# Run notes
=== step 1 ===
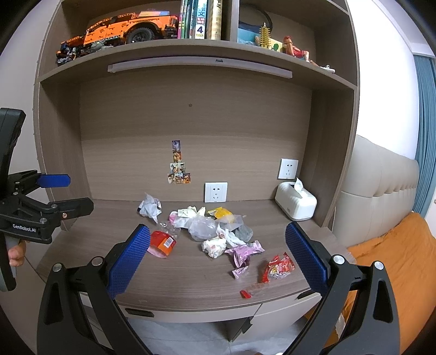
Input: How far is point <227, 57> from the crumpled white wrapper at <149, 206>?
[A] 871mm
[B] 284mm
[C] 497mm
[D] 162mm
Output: [C] 497mm
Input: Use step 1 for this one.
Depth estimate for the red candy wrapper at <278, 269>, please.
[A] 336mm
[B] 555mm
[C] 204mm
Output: [A] 336mm
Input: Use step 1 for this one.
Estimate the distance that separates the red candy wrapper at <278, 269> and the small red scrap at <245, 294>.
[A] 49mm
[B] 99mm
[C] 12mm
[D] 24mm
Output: [B] 99mm
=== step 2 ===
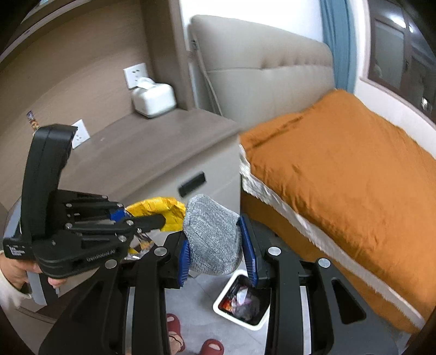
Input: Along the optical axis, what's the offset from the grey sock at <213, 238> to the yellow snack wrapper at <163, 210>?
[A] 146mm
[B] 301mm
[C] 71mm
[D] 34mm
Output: [C] 71mm
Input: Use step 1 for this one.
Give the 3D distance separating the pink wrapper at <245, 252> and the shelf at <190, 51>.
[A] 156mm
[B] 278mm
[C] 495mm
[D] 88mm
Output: [C] 495mm
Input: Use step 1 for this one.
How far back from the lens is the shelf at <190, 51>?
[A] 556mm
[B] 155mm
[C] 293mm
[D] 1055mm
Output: [C] 293mm
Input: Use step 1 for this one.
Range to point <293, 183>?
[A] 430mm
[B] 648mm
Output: [B] 648mm
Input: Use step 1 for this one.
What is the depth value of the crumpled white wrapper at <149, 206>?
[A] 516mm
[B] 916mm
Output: [A] 516mm
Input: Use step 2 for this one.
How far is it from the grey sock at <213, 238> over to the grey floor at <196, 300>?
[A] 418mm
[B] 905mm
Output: [B] 905mm
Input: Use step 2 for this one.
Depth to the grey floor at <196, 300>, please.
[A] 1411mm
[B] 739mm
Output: [B] 739mm
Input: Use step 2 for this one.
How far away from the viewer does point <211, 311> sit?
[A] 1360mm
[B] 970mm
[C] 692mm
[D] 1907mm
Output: [C] 692mm
